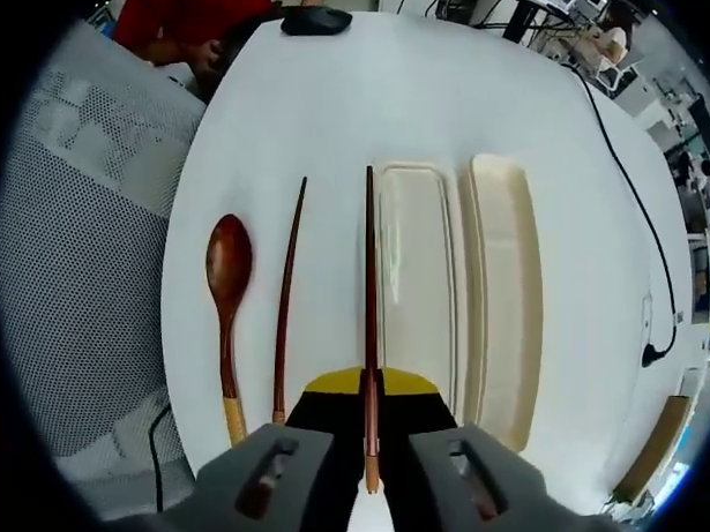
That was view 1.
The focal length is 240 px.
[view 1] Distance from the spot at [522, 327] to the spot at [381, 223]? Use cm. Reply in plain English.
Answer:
Straight-line distance, the spot at [381, 223] to the spot at [522, 327]: 13.1 cm.
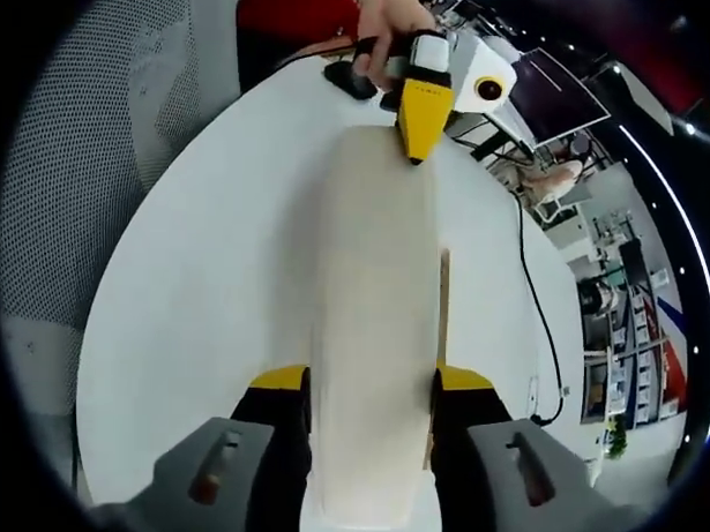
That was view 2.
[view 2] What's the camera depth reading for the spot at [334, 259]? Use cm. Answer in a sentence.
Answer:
Along the camera's viewing axis, the spot at [334, 259] is 10.8 cm out.
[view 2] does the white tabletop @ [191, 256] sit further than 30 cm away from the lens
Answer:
No.
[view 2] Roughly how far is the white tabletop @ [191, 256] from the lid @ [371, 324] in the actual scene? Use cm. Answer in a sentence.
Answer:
Measured in 3D, the distance from the white tabletop @ [191, 256] to the lid @ [371, 324] is 14.5 cm.
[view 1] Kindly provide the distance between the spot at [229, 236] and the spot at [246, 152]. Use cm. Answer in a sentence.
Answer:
The real-world distance between the spot at [229, 236] and the spot at [246, 152] is approximately 8.3 cm.
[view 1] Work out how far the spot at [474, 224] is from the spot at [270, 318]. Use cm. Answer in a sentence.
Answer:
The distance from the spot at [474, 224] to the spot at [270, 318] is 15.8 cm.
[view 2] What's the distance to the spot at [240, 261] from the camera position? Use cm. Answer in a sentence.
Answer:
The camera is separated from the spot at [240, 261] by 17.4 cm.
